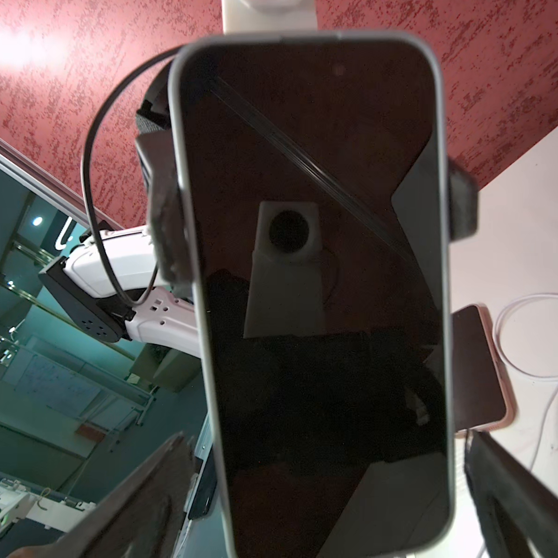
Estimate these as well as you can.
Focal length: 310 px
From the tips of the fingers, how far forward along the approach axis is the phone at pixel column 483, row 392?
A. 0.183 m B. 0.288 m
A
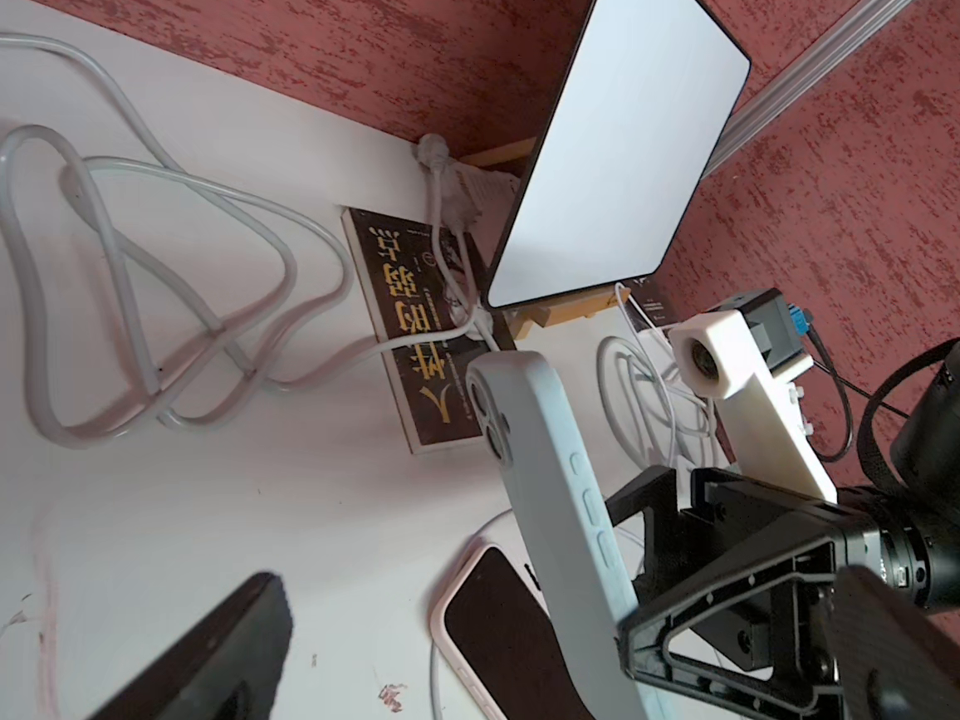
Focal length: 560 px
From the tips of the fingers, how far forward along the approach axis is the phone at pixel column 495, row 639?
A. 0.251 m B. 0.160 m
B
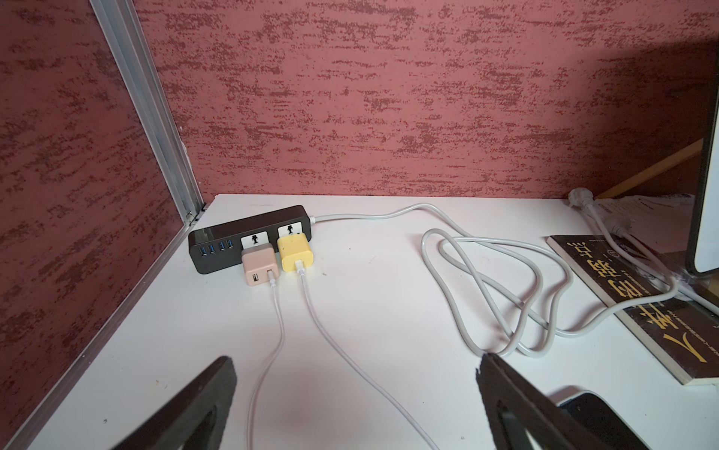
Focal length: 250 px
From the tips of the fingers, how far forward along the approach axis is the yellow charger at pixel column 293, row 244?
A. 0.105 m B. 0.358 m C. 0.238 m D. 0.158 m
C
